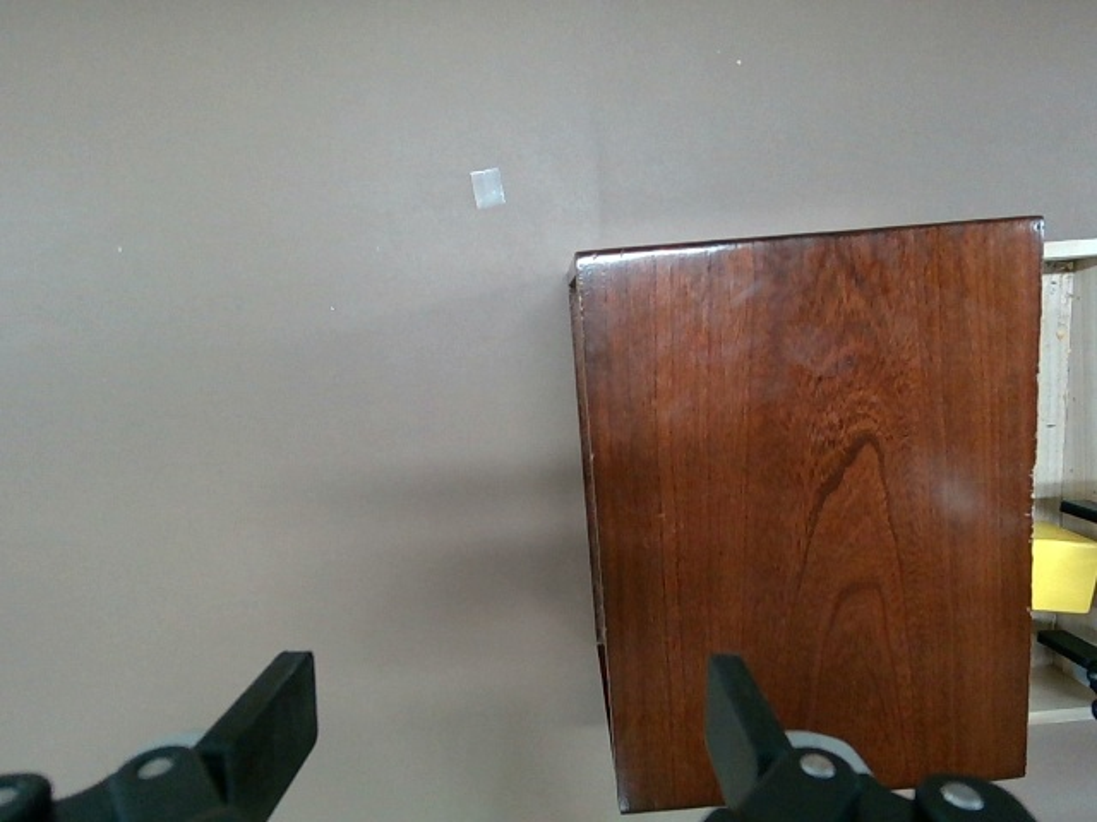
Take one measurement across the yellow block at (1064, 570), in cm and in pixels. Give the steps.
Real size ≈ 5.2 cm
Edge pixels: (1064, 530), (1064, 610)
Size in the image = 610 - 530 = 80 px
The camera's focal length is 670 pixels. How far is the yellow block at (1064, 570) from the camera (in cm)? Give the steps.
Depth = focal length · real size / size in the image = 670 · 5.2 / 80 = 43.5 cm
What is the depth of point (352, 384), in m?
0.574
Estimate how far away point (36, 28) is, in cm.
52.6
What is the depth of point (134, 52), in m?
0.530
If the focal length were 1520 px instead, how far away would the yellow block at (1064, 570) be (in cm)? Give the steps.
Depth = focal length · real size / size in the image = 1520 · 5.2 / 80 = 98.8 cm
